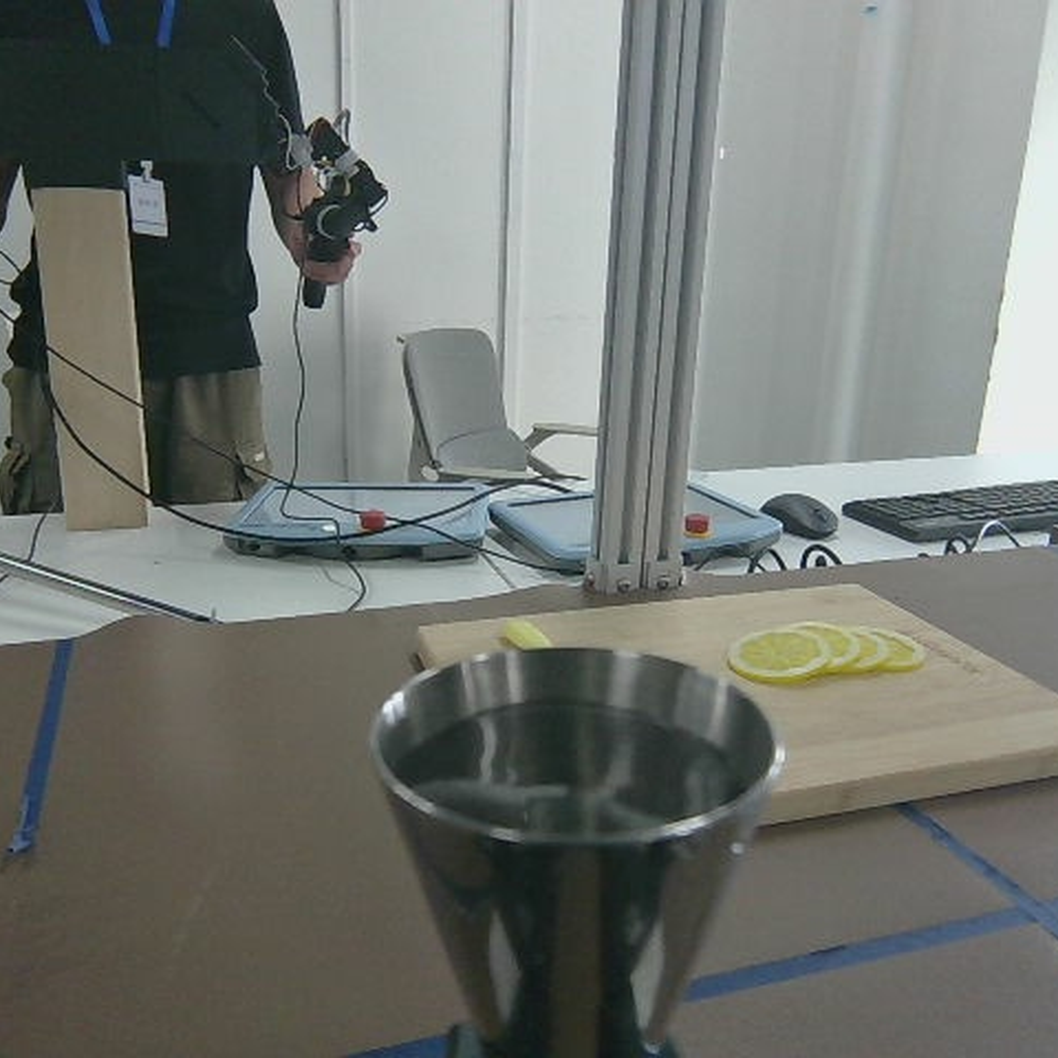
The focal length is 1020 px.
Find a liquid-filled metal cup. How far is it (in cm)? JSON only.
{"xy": [576, 818], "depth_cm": 19.1}
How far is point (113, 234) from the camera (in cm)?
115.4
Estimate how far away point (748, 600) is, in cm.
70.2
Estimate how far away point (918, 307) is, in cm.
249.5
